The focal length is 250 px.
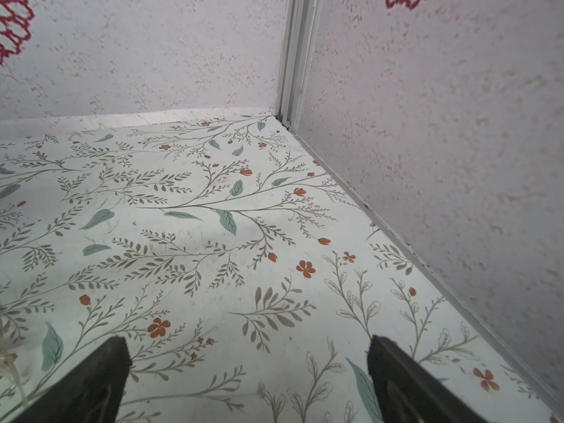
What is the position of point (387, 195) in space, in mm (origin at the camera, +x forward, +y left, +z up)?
(359, -138, 21)

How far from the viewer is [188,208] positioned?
0.265 meters

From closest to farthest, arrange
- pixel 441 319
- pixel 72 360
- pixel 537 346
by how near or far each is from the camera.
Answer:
pixel 72 360
pixel 441 319
pixel 537 346

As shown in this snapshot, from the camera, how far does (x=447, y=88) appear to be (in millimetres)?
269

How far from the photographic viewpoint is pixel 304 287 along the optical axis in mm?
219

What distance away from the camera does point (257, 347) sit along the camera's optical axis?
17.8 cm

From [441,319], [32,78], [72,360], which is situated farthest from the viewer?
[32,78]

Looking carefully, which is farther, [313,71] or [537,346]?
[313,71]

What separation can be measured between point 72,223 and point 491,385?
0.362 meters

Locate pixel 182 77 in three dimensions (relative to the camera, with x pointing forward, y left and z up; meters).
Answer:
(0.415, 0.173, 0.216)

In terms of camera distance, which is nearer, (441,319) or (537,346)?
(441,319)

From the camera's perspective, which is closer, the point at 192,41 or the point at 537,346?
the point at 537,346

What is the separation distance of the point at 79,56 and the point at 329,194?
0.404 m

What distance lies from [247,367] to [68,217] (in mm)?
223

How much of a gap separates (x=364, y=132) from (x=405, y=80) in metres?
0.079

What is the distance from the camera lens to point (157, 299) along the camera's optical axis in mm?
188

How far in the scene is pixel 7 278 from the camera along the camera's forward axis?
0.176m

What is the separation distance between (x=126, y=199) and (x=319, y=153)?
1.089 ft

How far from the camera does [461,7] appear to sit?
0.246 meters

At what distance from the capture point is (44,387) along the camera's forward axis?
0.137 meters

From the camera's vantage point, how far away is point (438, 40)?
26.9cm

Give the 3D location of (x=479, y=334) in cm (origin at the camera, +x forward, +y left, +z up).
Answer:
(21.6, -14.9, -8.8)
